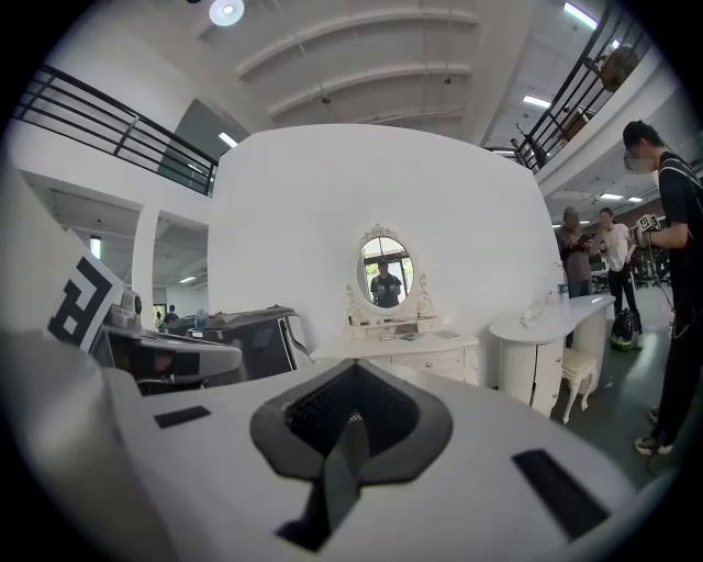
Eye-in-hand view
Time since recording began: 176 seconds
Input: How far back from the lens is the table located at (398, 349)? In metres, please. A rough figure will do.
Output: 0.9 meters
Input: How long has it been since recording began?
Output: It has been 176 seconds since recording began.
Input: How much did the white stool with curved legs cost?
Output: Can't tell from the photo.
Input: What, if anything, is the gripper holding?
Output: The gripper isn't holding anything.
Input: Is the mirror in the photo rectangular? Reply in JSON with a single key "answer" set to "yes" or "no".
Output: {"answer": "no"}
